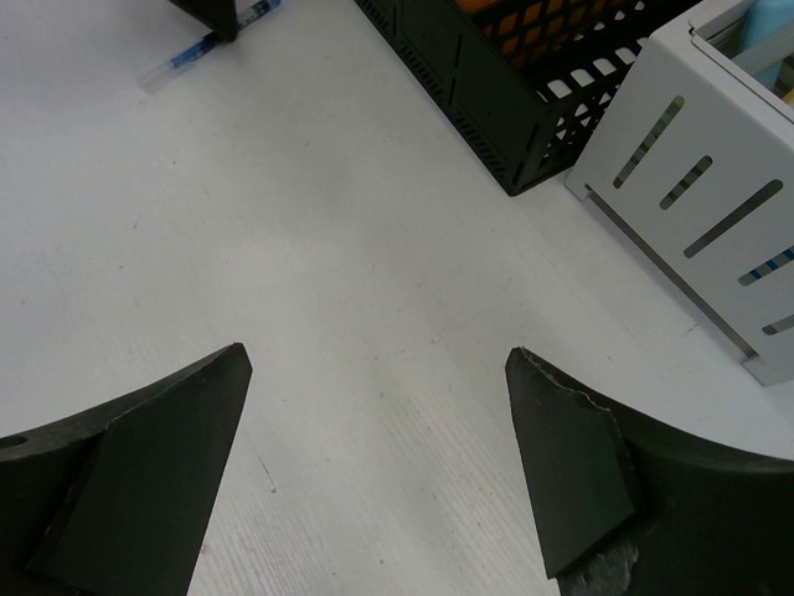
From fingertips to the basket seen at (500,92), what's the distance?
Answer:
I'd put it at 8.8 inches.
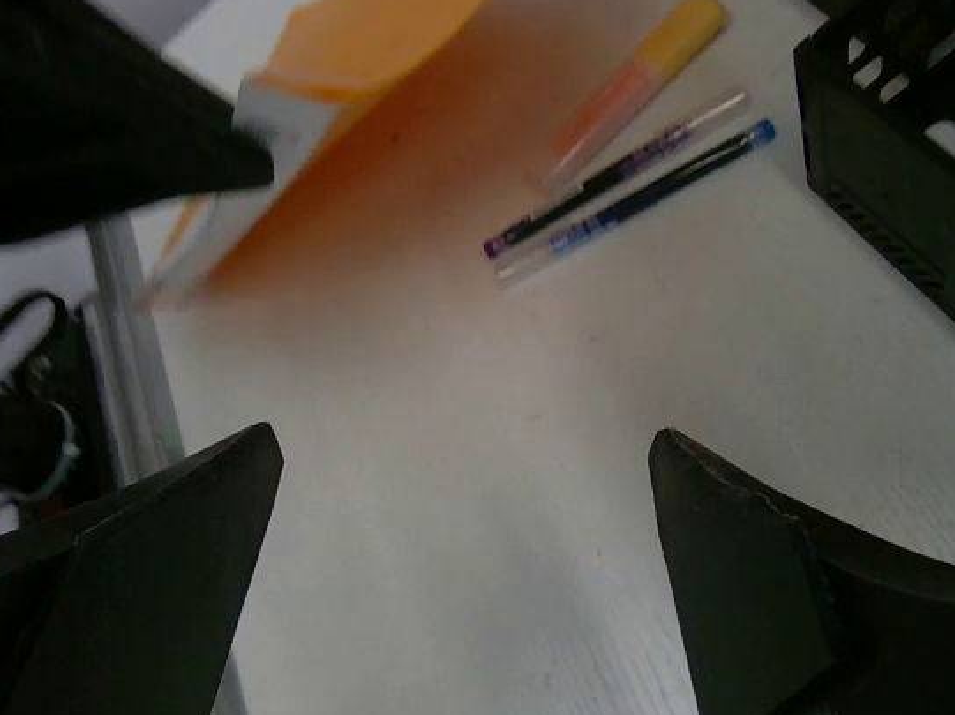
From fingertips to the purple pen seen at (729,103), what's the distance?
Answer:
I'd put it at 9.8 inches.
